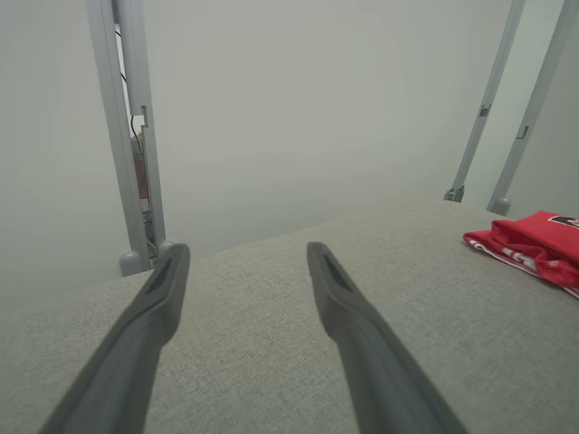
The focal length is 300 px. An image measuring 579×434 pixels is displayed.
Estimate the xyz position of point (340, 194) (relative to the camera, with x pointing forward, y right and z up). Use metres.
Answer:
(0.812, 0.132, 0.058)

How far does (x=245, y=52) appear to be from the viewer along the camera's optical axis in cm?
52.9

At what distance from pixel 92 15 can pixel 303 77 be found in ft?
1.234

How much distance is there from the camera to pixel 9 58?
342mm

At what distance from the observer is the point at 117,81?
1.416ft

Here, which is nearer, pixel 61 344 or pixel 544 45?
pixel 61 344

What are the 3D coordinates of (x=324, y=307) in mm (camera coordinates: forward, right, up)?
(85, 10, -26)

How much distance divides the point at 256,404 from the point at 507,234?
0.339 m

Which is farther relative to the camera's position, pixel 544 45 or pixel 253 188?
pixel 544 45

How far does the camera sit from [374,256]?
0.353 m

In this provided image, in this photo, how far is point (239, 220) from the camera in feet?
2.199

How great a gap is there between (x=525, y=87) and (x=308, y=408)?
1.096 meters

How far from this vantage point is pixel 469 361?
220 millimetres

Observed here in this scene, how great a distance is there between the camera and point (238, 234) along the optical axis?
68.4 centimetres

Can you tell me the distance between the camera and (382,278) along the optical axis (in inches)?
12.13

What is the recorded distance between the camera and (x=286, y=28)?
1.810ft

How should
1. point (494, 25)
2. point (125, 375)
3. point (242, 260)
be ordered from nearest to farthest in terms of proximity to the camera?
point (125, 375)
point (242, 260)
point (494, 25)

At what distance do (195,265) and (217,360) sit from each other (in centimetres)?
14.4

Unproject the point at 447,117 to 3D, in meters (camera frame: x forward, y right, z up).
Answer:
(0.912, 0.450, 0.286)

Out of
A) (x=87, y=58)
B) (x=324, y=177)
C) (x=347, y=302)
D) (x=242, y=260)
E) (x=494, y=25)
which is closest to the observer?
(x=347, y=302)

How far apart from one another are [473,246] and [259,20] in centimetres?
48.9

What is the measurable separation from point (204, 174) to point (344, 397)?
1.595 ft

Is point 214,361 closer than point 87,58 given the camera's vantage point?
Yes
